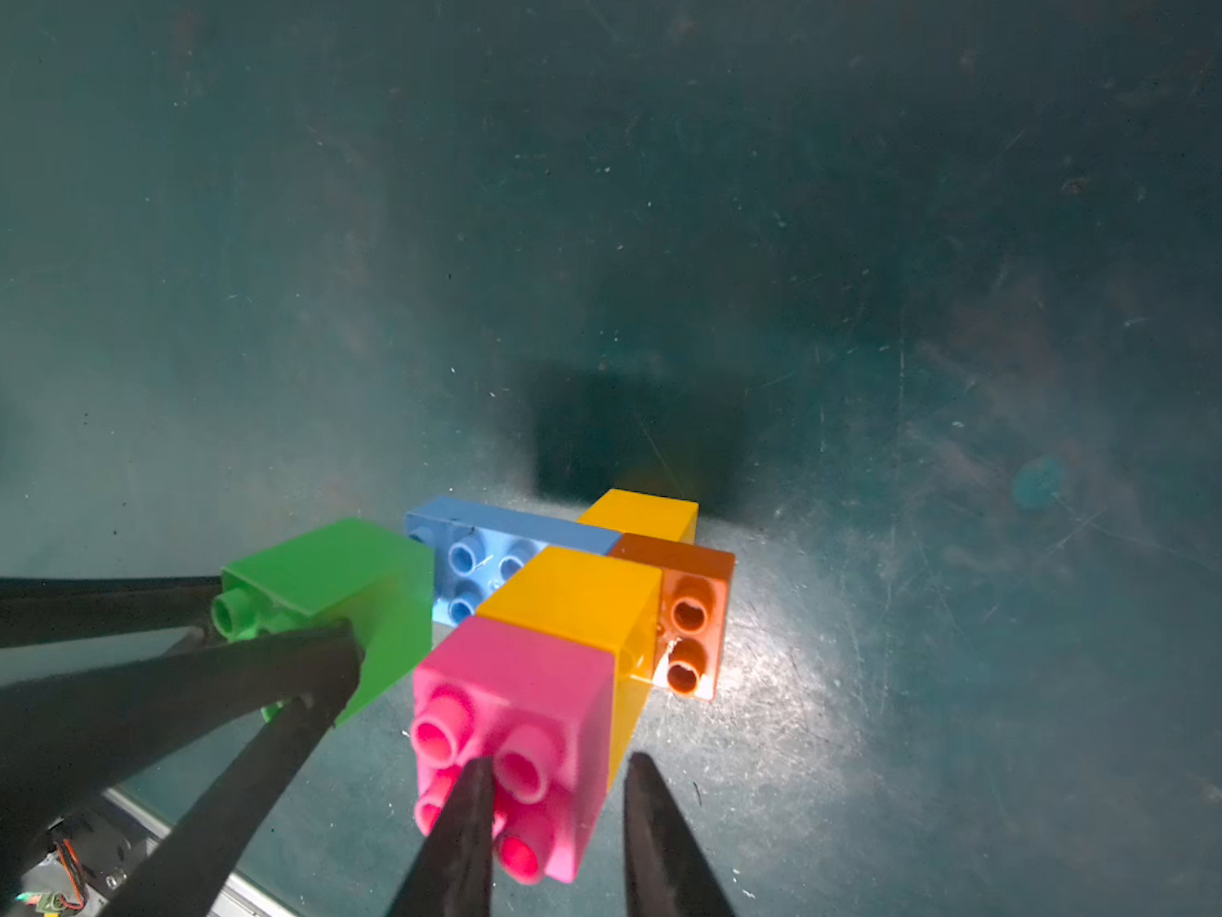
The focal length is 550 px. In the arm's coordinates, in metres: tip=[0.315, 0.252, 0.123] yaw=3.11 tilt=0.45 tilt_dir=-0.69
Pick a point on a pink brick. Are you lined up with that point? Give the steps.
Pink brick: at (517, 667)
Spot straight below the gripper: (544, 793)
Offset right in the image ≈ -0.007 m
Offset up in the image ≈ 0.020 m
Image right, in the arm's axes = (cos(yaw), sin(yaw)) = (cos(3.11), sin(3.11)) = (-1.000, 0.032)
Image up, in the arm's axes = (-sin(yaw), cos(yaw)) = (-0.032, -1.000)
Move = offset right * image right + offset up * image up = -0.007 * (-1.000, 0.032) + 0.020 * (-0.032, -1.000) = (0.006, -0.020) m
New position = tip + move = (0.315, 0.252) + (0.006, -0.020) = (0.321, 0.232) m
Length of the move = sqrt(0.006^2 + (-0.020)^2) = 0.021 m
Lined up (within 0.02 m)? 0.021 >= 0.02, so no
